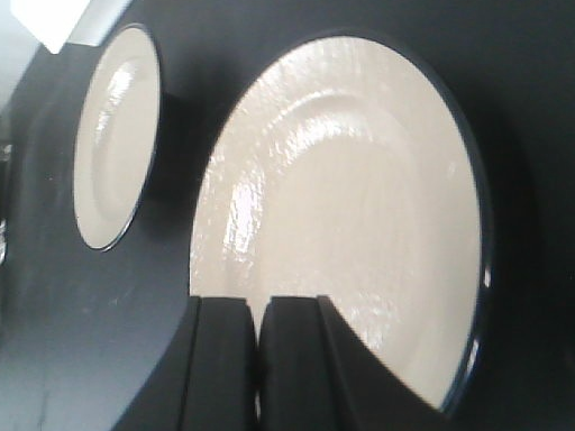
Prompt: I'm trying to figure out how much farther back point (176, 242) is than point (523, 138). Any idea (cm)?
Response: Roughly 23.4 centimetres

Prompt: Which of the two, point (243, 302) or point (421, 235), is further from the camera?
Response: Point (421, 235)

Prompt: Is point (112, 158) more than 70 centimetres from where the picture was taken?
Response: No

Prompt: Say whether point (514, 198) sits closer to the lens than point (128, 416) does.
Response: No

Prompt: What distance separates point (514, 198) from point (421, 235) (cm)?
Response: Roughly 4.4 centimetres

